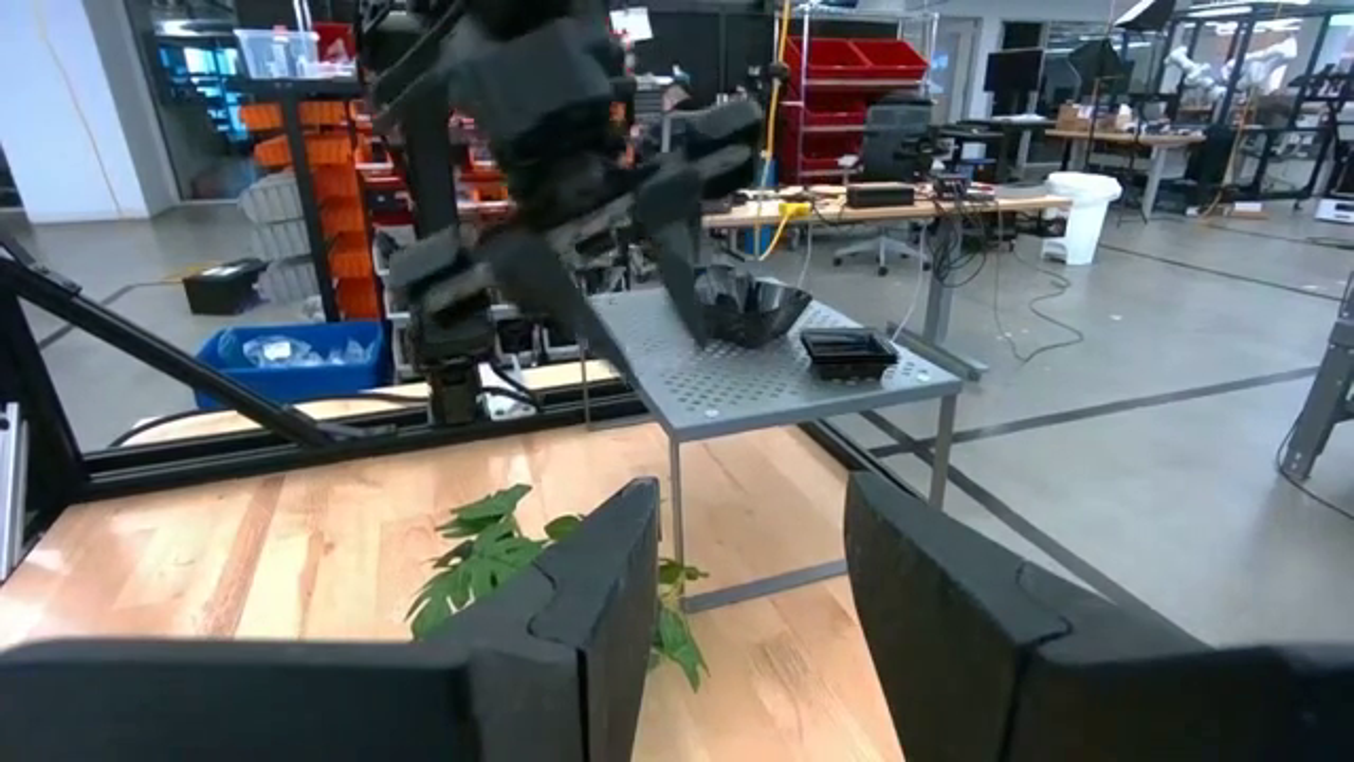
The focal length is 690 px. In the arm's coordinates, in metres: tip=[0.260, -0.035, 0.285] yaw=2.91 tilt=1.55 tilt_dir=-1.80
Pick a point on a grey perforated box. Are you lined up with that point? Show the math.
Grey perforated box: at (783, 382)
Where the gripper would land if lowered straight down: below the image
Error right in the image ≈ 0.061 m
Error up in the image ≈ 0.381 m
Image right, in the arm's axes = (cos(yaw), sin(yaw)) = (cos(2.91), sin(2.91)) = (-0.973, 0.230)
Image up, in the arm's axes = (-sin(yaw), cos(yaw)) = (-0.230, -0.973)
Move = error right · image right + error up · image up = 0.061 · (-0.973, 0.230) + 0.381 · (-0.230, -0.973) = (-0.147, -0.357) m
Goal = tip + move = (0.260, -0.035) + (-0.147, -0.357) = (0.113, -0.392) m
Length of the move = √((-0.147)² + (-0.357)²) = 0.386 m
Lined up (within 0.02 m)? 0.386 ≥ 0.02, so no
